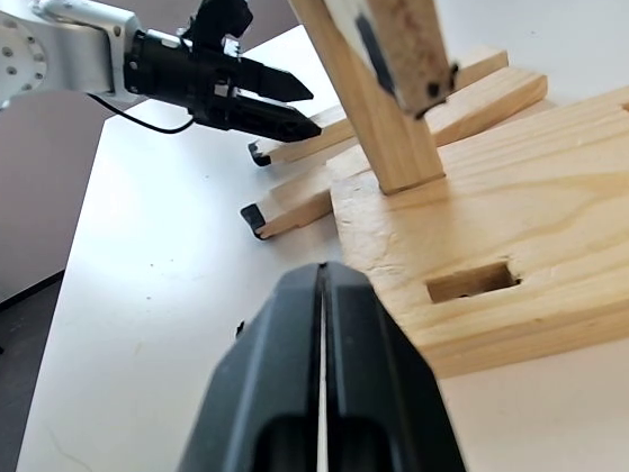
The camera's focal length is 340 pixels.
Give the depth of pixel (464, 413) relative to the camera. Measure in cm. 12.7 centimeters
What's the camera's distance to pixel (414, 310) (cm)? 13.9 centimeters
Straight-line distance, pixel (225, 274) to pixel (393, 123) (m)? 0.141 meters
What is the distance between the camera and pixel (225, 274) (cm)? 23.2 centimeters
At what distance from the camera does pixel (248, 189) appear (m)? 0.314 meters
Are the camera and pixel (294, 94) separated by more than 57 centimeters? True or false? False
